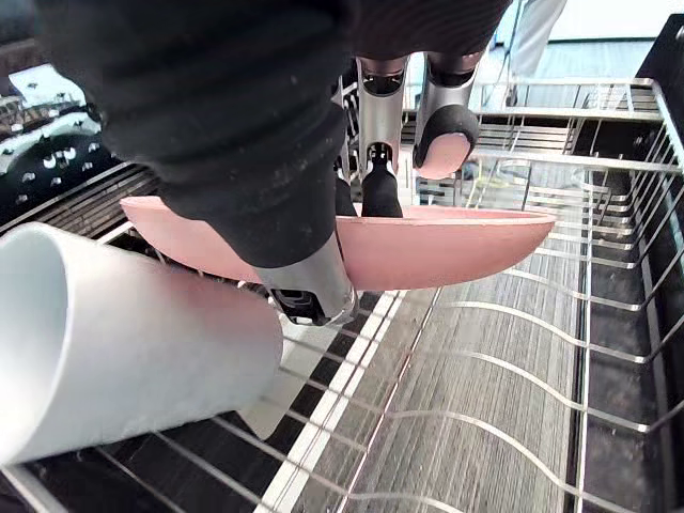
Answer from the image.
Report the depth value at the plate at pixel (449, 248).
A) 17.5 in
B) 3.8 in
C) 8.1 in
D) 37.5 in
B)
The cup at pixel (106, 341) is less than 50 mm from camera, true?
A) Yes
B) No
B)
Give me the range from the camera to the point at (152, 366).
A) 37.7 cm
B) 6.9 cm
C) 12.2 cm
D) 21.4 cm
C)
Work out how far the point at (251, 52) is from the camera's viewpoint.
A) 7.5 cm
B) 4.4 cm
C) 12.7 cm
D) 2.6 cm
B)
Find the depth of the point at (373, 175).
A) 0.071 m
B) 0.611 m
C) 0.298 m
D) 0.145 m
D)
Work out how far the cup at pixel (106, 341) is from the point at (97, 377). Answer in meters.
0.012 m.
